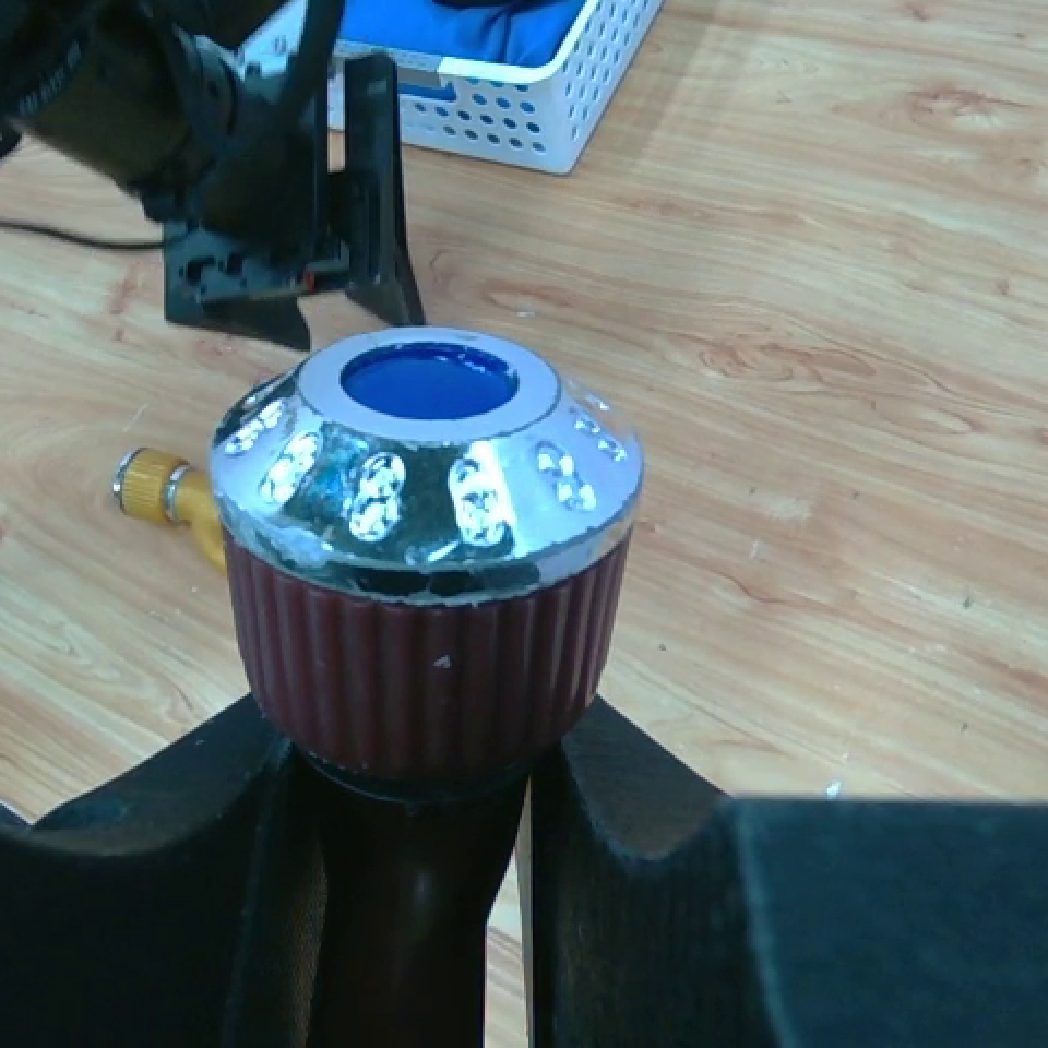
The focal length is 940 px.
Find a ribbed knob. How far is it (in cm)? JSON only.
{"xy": [424, 468], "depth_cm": 7.6}
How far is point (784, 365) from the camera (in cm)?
46.7
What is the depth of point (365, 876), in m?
0.099
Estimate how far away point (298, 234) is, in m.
0.365
